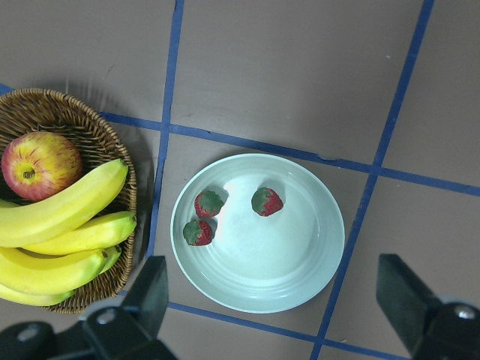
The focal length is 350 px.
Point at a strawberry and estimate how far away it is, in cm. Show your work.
Position in the image: (267, 202)
Opposite edges: (256, 191), (274, 212)
Span in the image = √((274 − 256)² + (212 − 191)²) = 28 px
Physical span ≈ 3.0 cm
Distance = focal length × physical span / span in the image = 350 × 3.0 / 28 = 37.5 cm
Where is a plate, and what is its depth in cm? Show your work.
Position in the image: (264, 265)
Opposite edges: (171, 233), (343, 233)
Span in the image = 343 − 171 = 172 px
Physical span ≈ 19.5 cm
Distance = focal length × physical span / span in the image = 350 × 19.5 / 172 = 39.7 cm
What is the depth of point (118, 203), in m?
0.413
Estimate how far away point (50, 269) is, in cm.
37.9
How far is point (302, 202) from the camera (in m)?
0.396
